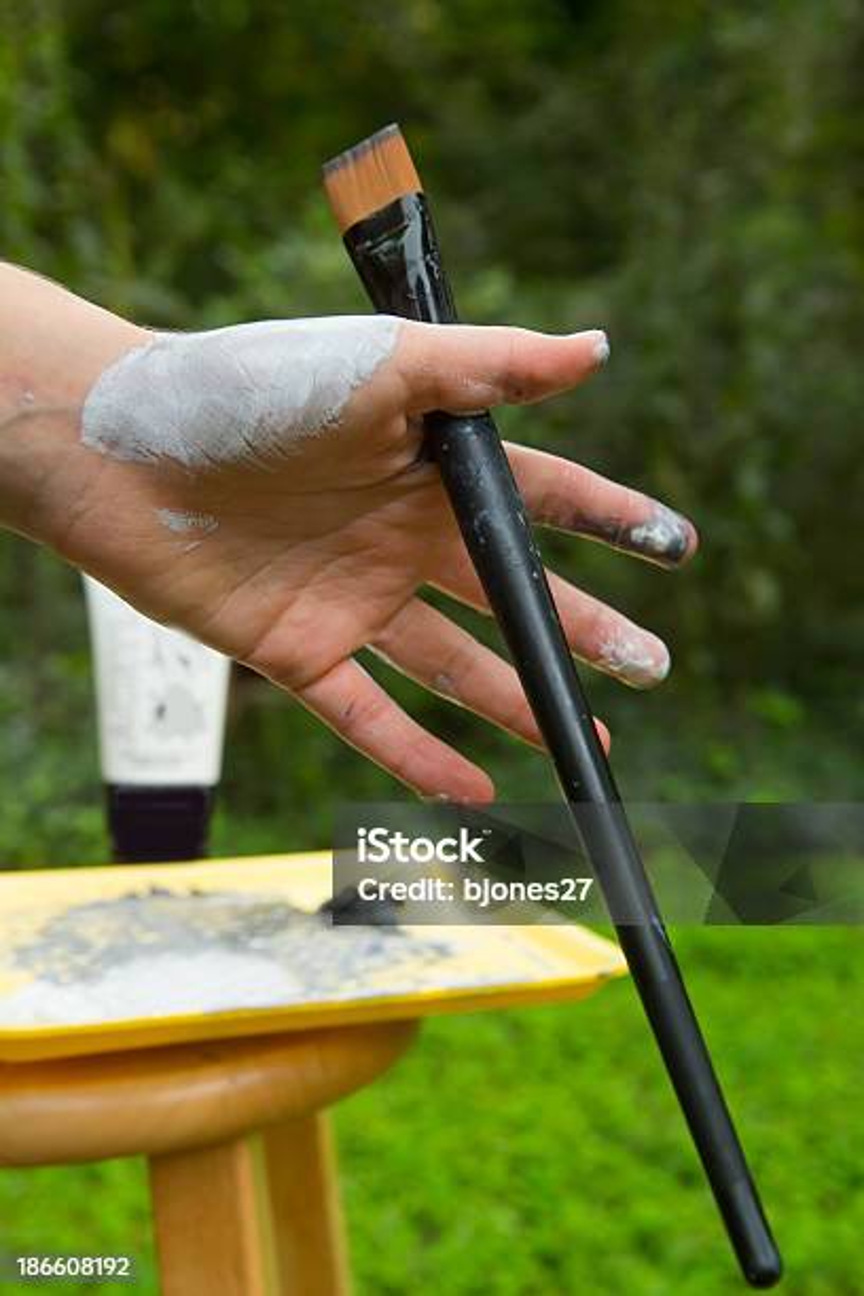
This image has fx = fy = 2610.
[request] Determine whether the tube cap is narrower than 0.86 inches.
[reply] No.
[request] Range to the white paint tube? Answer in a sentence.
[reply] From the lens, the white paint tube is about 35.3 inches away.
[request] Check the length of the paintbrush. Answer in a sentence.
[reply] The true length of the paintbrush, not its pixel size, is 11.6 inches.
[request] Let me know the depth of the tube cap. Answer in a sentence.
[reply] Looking through the camera, the tube cap is about 35.4 inches away.
